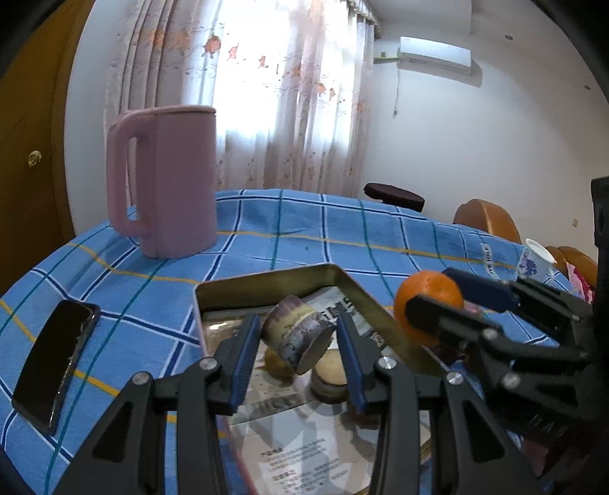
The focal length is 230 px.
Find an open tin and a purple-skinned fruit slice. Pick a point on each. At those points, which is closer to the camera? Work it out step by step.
Open tin: at (266, 281), depth ≈ 22.3 cm
Purple-skinned fruit slice: at (298, 334), depth ≈ 10.9 cm
Comparison: 10.9 < 22.3
Closer to the camera: purple-skinned fruit slice
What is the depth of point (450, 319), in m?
0.09
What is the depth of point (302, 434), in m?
0.13
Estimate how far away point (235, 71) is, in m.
0.82
